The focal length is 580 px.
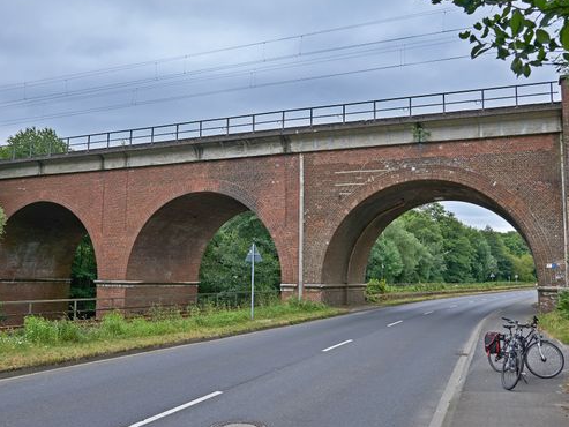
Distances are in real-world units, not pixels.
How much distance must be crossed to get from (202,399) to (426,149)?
17731 millimetres

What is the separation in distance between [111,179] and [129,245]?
145 inches

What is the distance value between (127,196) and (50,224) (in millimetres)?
8773

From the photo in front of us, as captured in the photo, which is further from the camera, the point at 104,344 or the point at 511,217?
the point at 511,217

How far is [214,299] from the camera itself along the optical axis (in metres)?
38.6

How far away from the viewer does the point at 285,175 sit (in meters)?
26.0

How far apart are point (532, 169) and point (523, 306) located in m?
18.4

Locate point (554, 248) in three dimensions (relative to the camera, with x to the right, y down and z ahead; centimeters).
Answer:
(986, 129, 2122)

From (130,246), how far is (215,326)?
1195cm

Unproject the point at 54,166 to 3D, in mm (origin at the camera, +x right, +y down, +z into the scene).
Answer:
(-12302, -2503, 31341)

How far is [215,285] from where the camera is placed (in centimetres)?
4043

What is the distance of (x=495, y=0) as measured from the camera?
3132 millimetres

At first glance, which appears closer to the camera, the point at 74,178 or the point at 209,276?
the point at 74,178

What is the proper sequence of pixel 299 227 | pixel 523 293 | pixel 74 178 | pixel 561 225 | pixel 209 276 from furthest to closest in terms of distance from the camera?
pixel 523 293
pixel 209 276
pixel 74 178
pixel 299 227
pixel 561 225

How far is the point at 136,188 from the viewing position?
29.0 meters

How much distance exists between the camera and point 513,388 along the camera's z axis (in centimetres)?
874

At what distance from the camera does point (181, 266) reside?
3239cm

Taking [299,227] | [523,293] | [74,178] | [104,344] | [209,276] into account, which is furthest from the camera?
[523,293]

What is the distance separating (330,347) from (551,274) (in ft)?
36.6

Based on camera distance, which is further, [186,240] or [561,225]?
[186,240]

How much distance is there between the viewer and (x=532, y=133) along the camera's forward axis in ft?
72.4

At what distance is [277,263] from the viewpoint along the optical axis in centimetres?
3976

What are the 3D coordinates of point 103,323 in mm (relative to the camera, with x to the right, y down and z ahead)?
(-4877, 2967, 15707)
